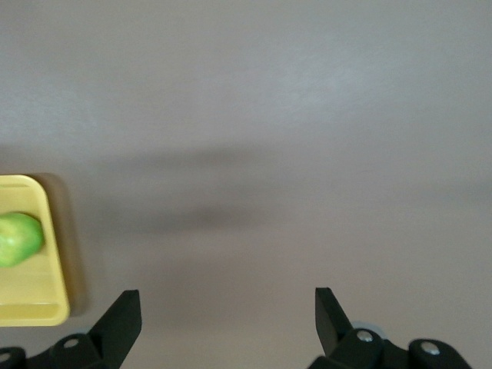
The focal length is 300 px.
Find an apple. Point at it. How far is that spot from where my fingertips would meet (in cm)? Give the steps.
Where the fingertips would meet: pixel (228, 294), depth ≈ 16.4 cm
Apple: pixel (17, 239), depth ≈ 43.9 cm
Ahead = object depth − fingertip depth = 43.9 − 16.4 = 27.5 cm
Right of the fingertips ≈ -33.3 cm
Down from the fingertips ≈ 2.0 cm
Distance = √(ahead² + right² + down²) = √(27.5² + (-33.3)² + 2.0²) = 43.2 cm
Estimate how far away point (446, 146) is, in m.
0.423
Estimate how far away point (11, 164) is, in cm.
47.3
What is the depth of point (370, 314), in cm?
49.3
